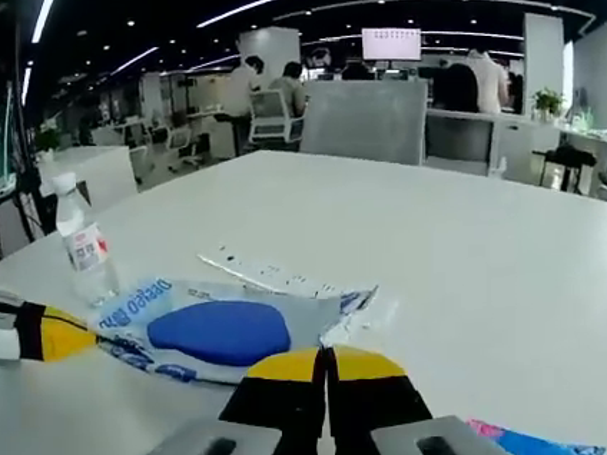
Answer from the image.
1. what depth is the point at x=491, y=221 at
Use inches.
It's 19.6 inches away.
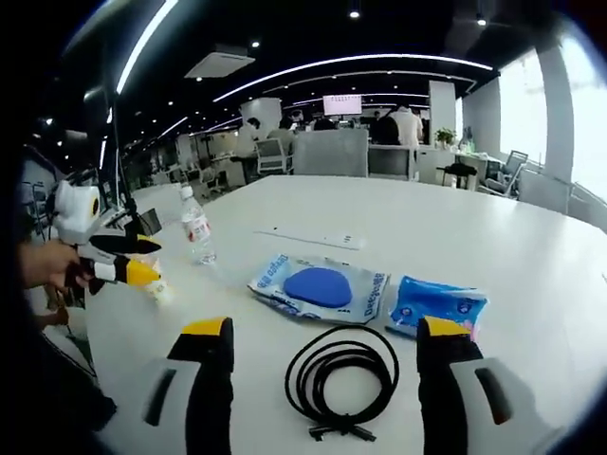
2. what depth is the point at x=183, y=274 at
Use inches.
It's 15.3 inches away.
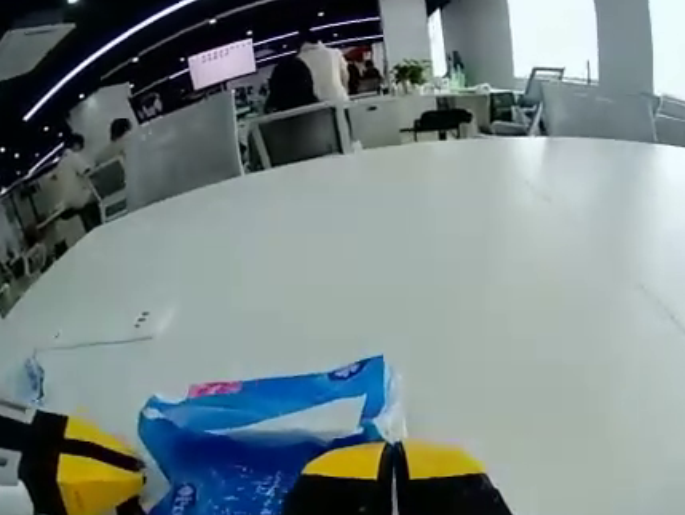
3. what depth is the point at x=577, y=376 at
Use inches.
It's 6.5 inches away.
